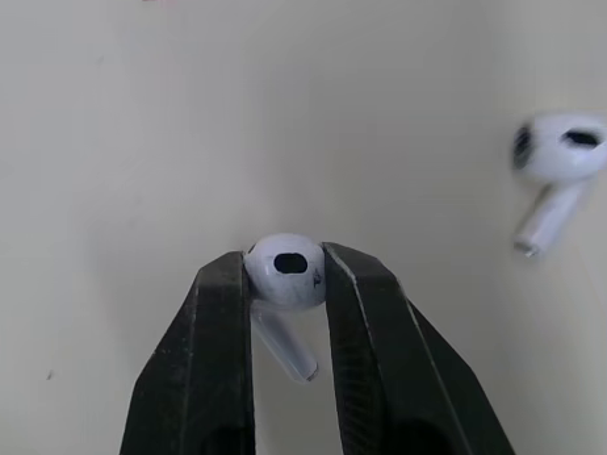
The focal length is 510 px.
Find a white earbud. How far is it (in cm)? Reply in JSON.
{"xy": [560, 149], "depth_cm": 10.4}
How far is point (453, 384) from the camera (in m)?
0.064
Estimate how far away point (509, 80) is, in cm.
10.7
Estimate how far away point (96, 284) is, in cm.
11.2
